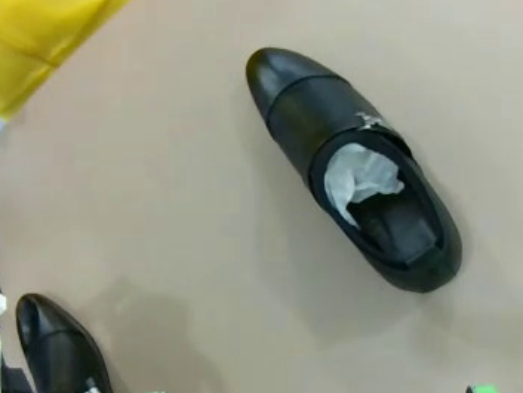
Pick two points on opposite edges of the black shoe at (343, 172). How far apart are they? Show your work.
True size ≈ 7.9 cm
Edges: (313, 193), (398, 135)
Apparent size = sqrt((398 - 313)^2 + (193 - 135)^2) = 103 px
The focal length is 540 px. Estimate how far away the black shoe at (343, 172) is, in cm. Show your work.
Distance from the camera = focal length * true size / apparent size = 540 * 7.9 / 103 = 41.4 cm
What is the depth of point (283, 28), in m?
0.519
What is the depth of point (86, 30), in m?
0.709
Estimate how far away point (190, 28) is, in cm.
55.0
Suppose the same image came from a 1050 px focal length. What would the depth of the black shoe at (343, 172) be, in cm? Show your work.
Distance from the camera = focal length * true size / apparent size = 1050 * 7.9 / 103 = 80.5 cm
